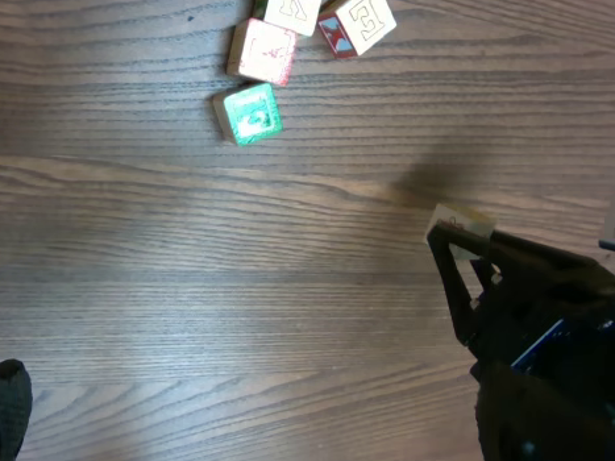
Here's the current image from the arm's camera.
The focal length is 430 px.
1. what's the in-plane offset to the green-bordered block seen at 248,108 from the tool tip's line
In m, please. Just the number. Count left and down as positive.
[-0.001, -0.029]
